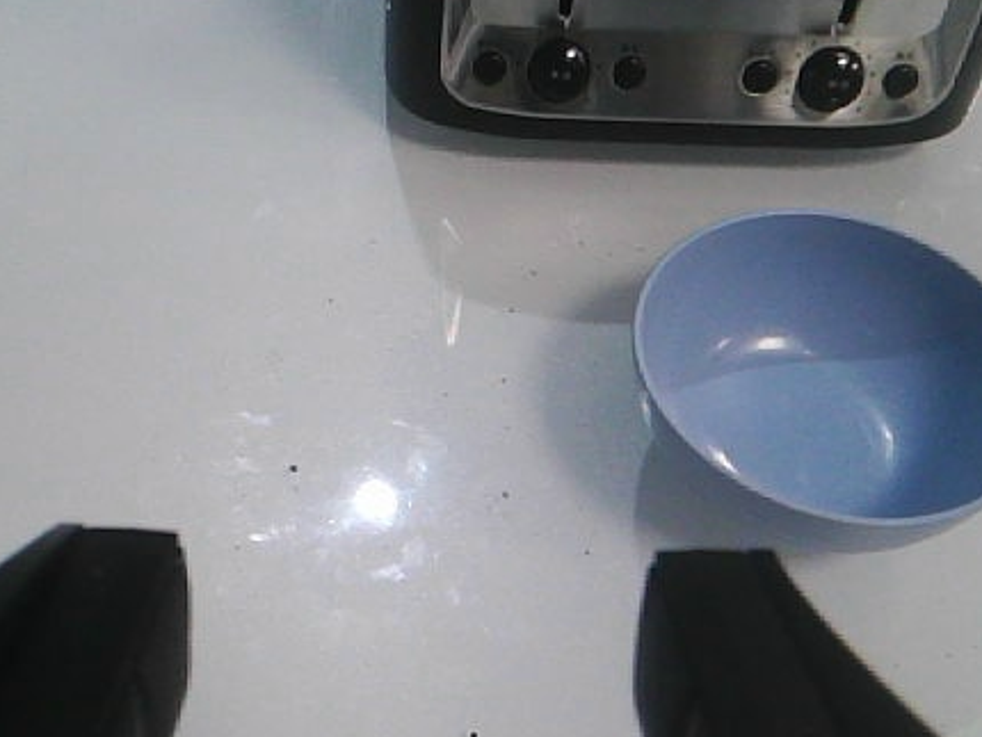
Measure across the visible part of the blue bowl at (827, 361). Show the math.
True size ≈ 13.0 cm
Edge pixels: (705, 231), (972, 510)
Apparent size = √((972 - 705)² + (510 - 231)²) = 386 px
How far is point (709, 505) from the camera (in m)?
0.404
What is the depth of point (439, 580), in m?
0.382
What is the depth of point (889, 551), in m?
0.393
